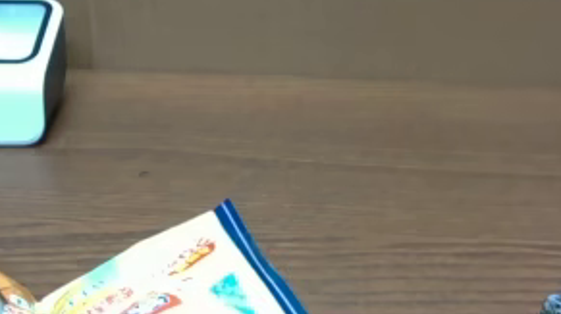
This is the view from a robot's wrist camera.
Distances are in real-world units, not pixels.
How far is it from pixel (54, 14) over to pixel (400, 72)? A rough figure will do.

Roughly 34 cm.

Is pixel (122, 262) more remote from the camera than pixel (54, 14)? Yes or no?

No.

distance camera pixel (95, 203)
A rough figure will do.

It's about 43 cm away.

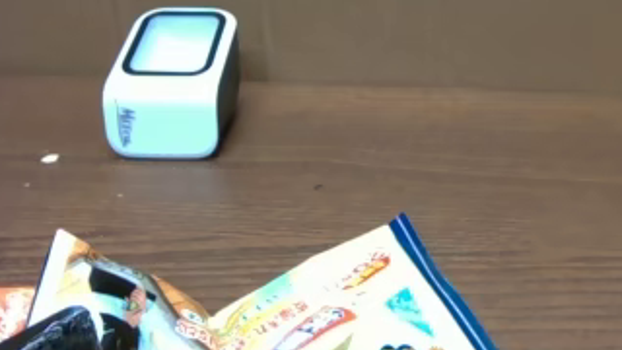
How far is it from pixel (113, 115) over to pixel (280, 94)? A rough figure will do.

Roughly 17 cm.

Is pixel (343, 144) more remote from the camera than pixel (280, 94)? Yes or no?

No.

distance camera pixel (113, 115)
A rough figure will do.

It's about 51 cm away.

